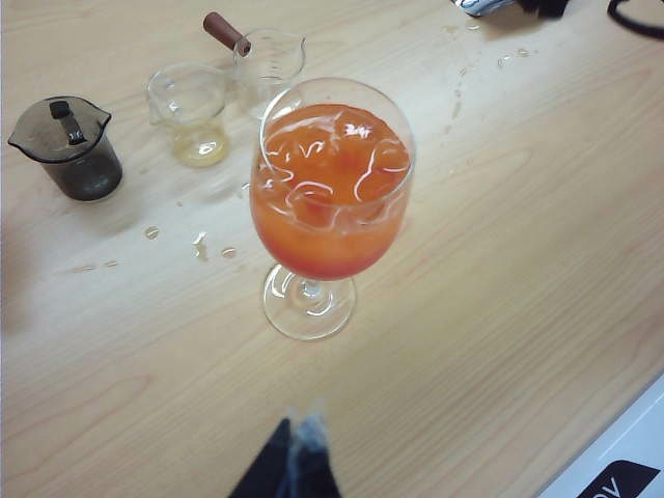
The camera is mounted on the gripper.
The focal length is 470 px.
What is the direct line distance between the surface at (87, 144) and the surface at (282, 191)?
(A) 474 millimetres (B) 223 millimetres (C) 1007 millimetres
(B) 223 millimetres
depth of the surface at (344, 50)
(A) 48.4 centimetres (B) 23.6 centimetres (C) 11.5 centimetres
(A) 48.4 centimetres
